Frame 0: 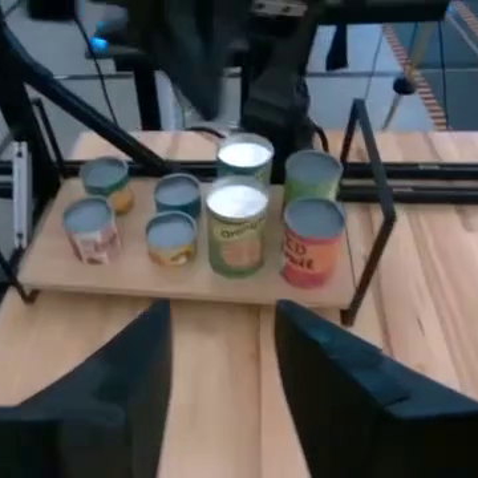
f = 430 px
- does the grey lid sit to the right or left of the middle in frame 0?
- right
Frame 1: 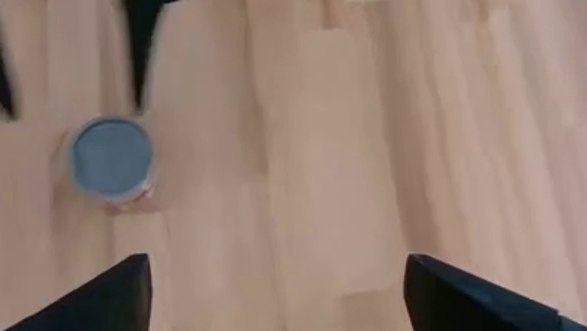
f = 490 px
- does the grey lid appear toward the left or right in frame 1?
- left
